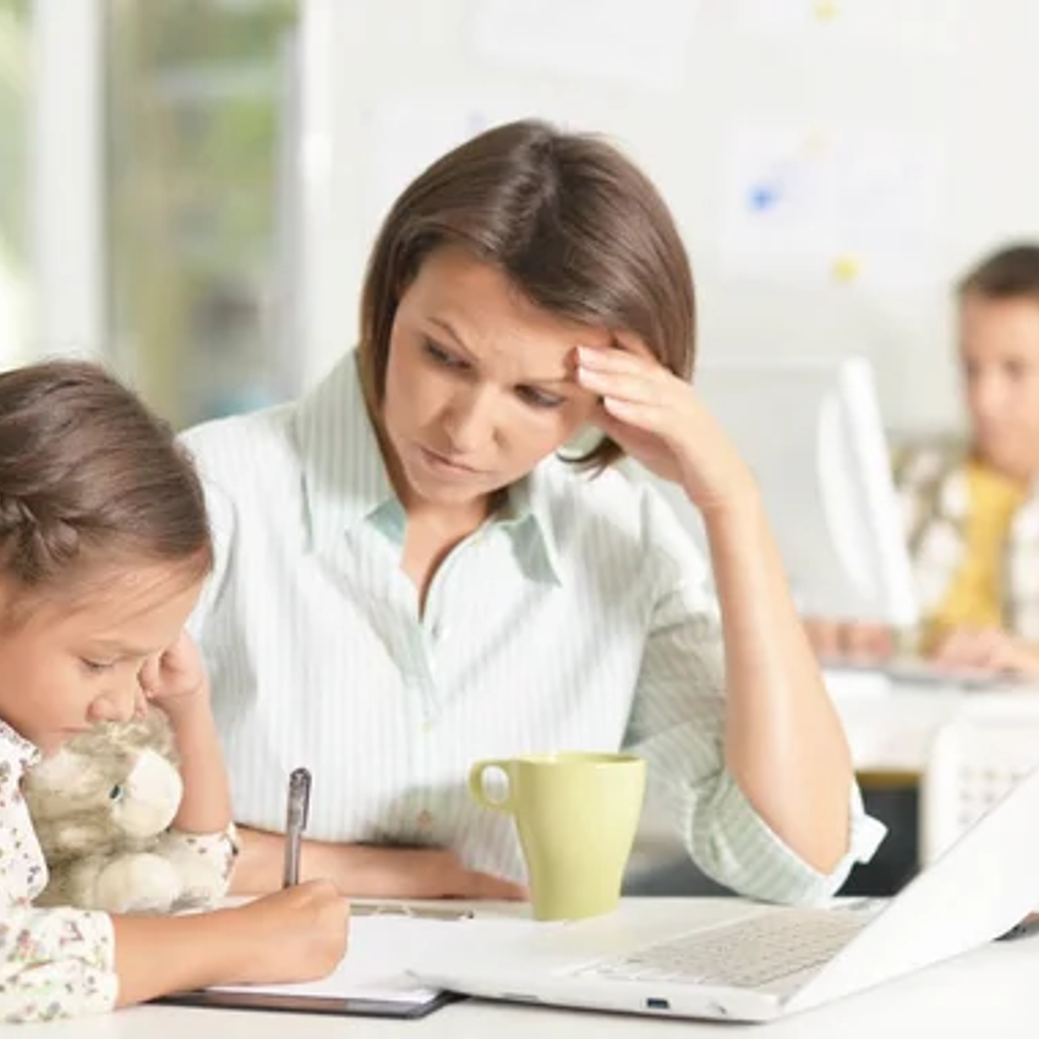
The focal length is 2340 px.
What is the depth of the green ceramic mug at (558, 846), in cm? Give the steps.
Edge pixels: (468, 785), (646, 785)
Actual size ≈ 10.6 cm
Size in pixels = 646 - 468 = 178 px
Depth = focal length × actual size / size in pixels = 2340 × 10.6 / 178 = 139.3 cm
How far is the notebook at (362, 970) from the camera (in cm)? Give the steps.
Edge pixels: (159, 1002), (528, 918)
Actual size ≈ 19.7 cm
Size in pixels = √((528 - 159)² + (1002 - 918)²) = 378 px
Depth = focal length × actual size / size in pixels = 2340 × 19.7 / 378 = 122.0 cm
